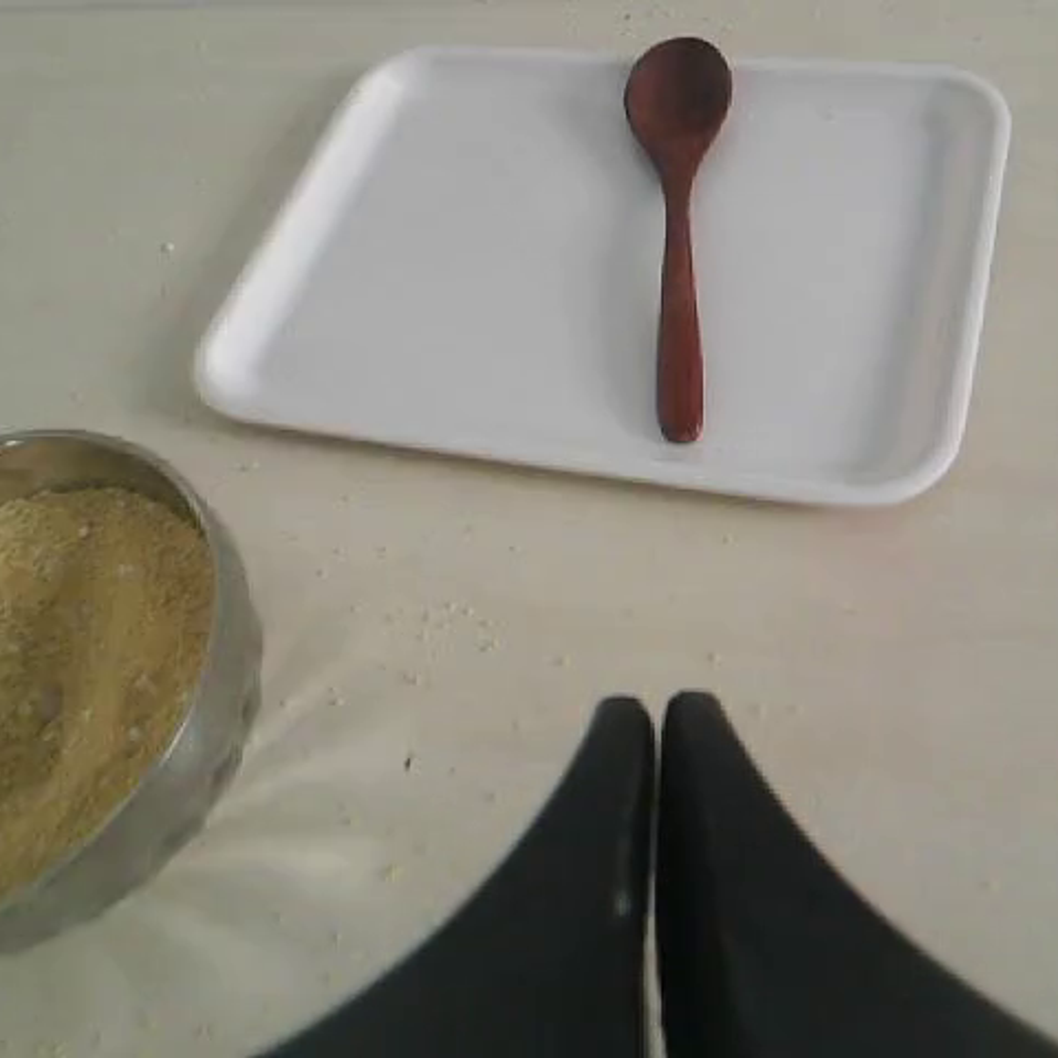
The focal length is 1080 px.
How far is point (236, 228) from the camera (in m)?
0.435
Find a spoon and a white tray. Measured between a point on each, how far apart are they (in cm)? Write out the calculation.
Spoon: at (679, 78), depth ≈ 42.0 cm
White tray: at (450, 287), depth ≈ 39.8 cm
Gap across the image ≈ 11.9 cm
Depth gap = 42.0 - 39.8 = 2.2 cm
Distance = √(gap across the image² + depth gap²) = √(11.9² + 2.2²) = 12.1 cm
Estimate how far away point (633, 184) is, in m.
0.412
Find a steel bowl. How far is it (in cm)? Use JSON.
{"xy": [162, 814], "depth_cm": 24.8}
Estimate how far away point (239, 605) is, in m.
0.267
